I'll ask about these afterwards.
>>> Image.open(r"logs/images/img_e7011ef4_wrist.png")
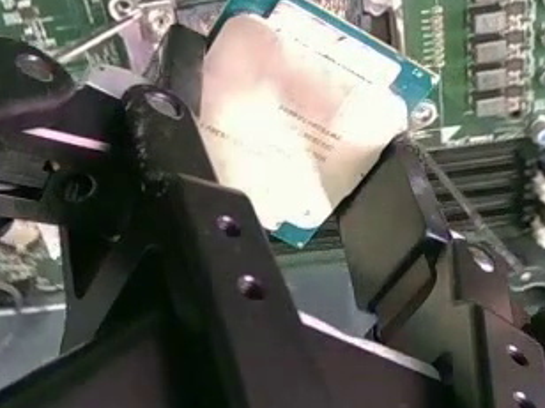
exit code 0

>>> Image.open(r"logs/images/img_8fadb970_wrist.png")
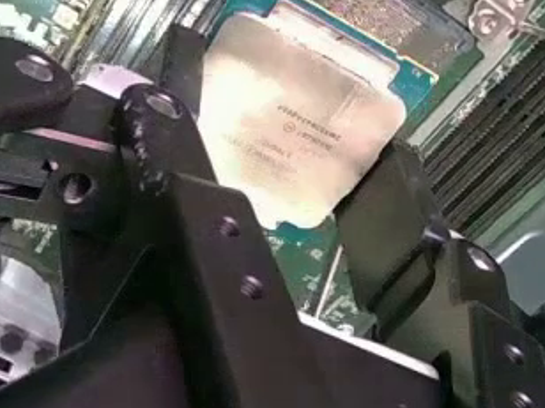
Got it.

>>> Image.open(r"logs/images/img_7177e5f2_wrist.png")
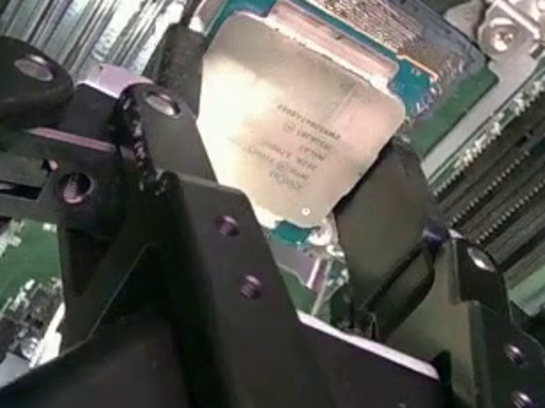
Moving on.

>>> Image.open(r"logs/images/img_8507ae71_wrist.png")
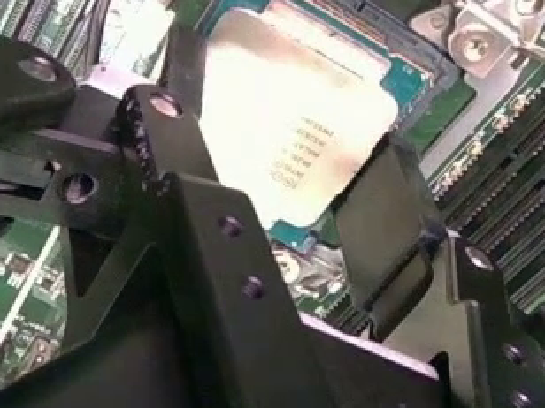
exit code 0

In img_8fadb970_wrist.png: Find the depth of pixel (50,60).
Around 10.7 cm.
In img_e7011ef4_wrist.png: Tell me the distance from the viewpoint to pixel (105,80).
Looks like 12.4 cm.
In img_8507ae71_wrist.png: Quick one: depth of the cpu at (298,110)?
Approximately 14.6 cm.
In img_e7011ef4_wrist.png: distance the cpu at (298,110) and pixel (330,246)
About 14.1 cm.
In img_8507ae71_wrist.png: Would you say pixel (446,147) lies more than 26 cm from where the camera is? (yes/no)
no
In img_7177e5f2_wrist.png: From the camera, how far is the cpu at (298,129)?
It's 15.0 cm away.
